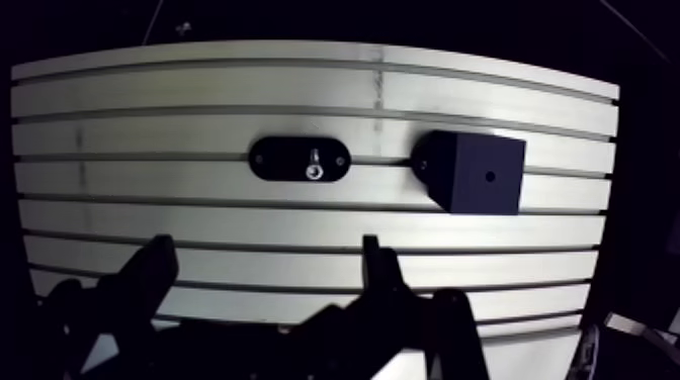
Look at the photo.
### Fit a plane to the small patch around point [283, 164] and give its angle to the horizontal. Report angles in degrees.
15°

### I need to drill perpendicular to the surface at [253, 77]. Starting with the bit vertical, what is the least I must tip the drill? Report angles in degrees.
0°

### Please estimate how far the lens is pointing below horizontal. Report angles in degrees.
78°

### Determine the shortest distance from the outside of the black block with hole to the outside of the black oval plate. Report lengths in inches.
2.5 inches

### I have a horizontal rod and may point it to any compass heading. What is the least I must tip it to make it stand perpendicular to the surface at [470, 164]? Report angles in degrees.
89°

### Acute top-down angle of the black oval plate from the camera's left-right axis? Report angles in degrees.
3°

